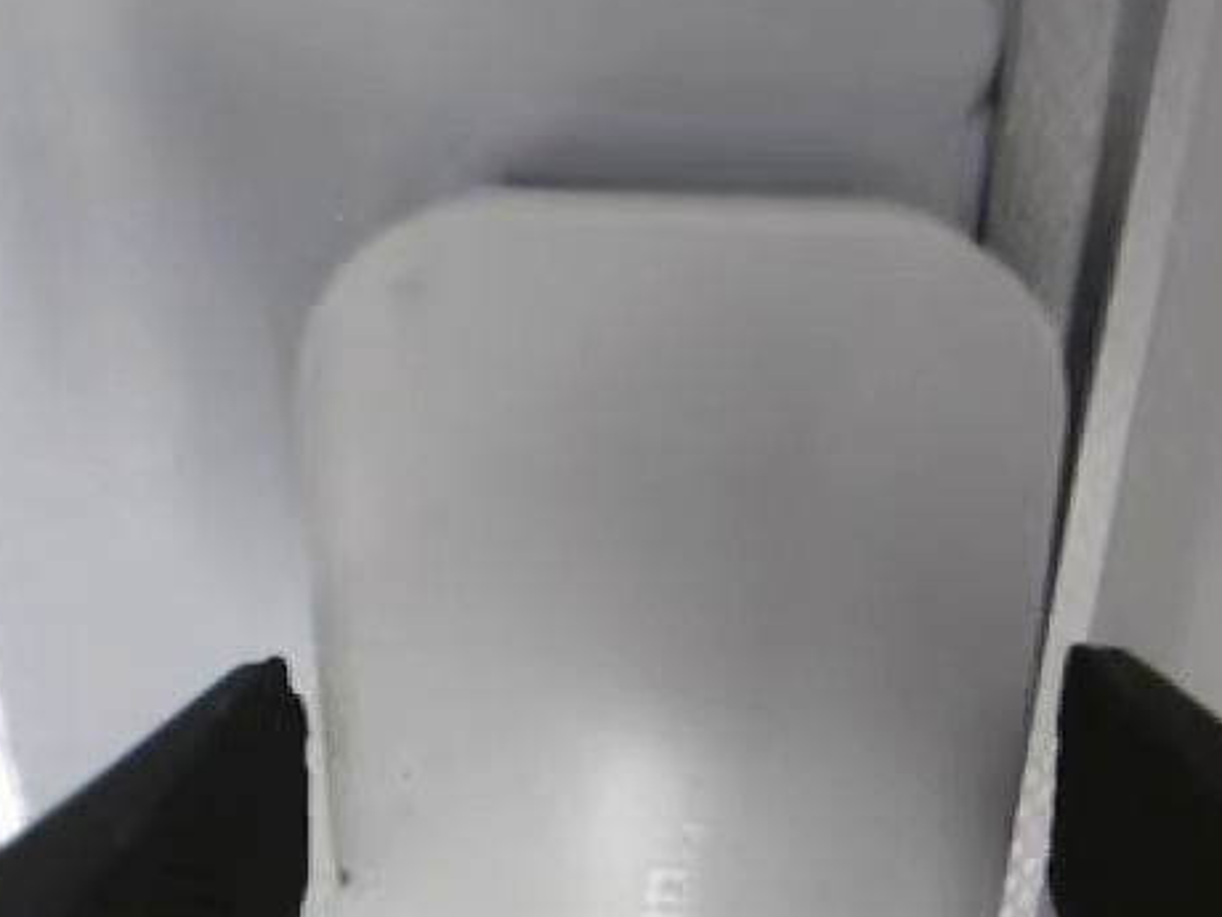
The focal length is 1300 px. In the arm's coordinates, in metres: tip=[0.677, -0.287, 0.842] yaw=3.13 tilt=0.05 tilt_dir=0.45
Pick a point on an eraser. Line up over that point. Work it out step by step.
Eraser: pixel (684, 495)
Spot straight below the gripper: (676, 743)
Error right in the picture ≈ 0.001 m
Error up in the picture ≈ 0.025 m
Picture right, in the arm's axes = (cos(yaw), sin(yaw)) = (cos(3.13), sin(3.13)) = (-1.000, 0.012)
Picture up, in the arm's axes = (-sin(yaw), cos(yaw)) = (-0.012, -1.000)
Move = error right × picture right + error up × picture up = 0.001 × (-1.000, 0.012) + 0.025 × (-0.012, -1.000) = (-0.001, -0.025) m
New position = tip + move = (0.677, -0.287) + (-0.001, -0.025) = (0.676, -0.312) m
Length of the move = √((-0.001)² + (-0.025)²) = 0.025 m
Lined up before moving (within 0.02 m)? 0.025 ≥ 0.02, so no
